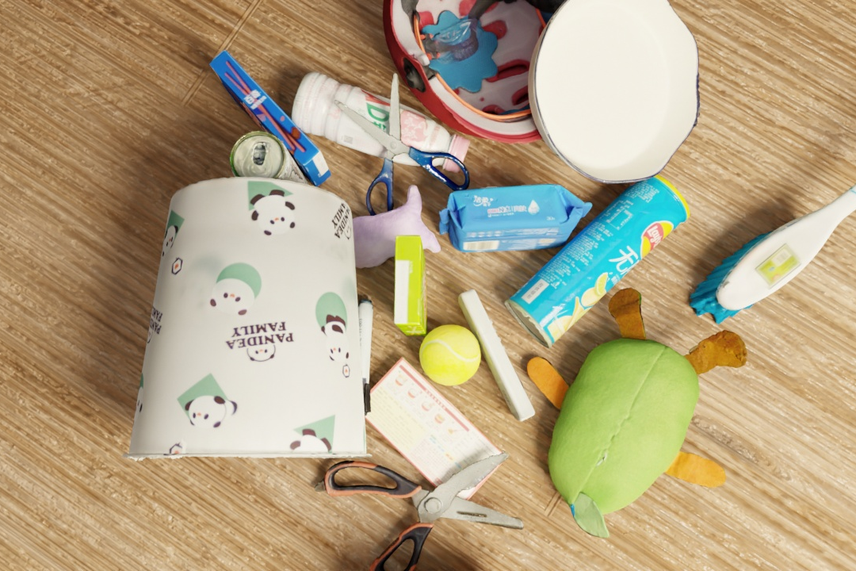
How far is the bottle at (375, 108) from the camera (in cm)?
81.7
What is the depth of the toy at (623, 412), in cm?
75.6
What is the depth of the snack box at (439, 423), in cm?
78.9
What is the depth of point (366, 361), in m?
0.782
